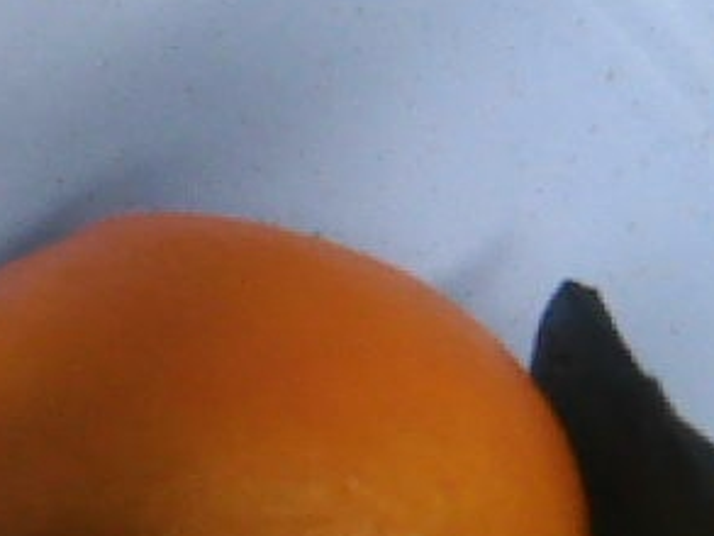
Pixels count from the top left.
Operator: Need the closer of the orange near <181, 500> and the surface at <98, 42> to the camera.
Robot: the orange near <181, 500>
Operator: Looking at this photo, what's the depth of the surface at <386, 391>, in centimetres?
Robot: 9.3 centimetres
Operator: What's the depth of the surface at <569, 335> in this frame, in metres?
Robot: 0.116 metres
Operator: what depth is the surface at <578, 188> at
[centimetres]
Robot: 17.2 centimetres
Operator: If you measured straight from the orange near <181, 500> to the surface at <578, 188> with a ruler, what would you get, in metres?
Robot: 0.103 metres
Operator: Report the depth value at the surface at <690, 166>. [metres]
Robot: 0.176 metres
